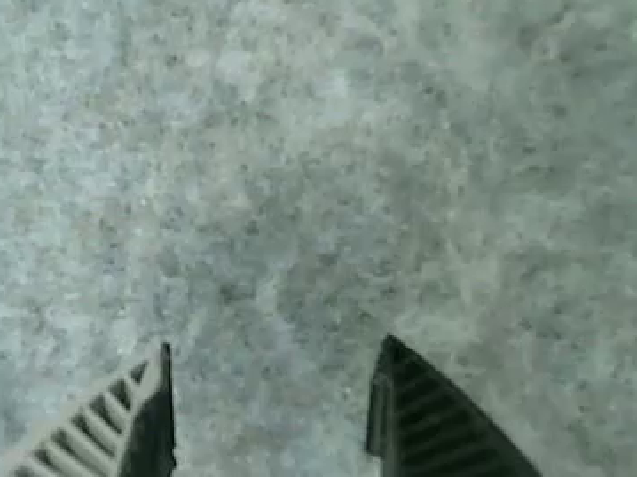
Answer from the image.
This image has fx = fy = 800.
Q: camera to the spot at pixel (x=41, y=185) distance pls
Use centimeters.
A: 12.6
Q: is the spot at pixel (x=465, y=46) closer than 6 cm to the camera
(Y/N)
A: N
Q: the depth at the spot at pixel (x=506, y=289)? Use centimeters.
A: 13.2
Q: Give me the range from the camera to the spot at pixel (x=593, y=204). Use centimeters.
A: 13.1
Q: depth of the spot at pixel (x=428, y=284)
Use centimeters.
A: 13.1
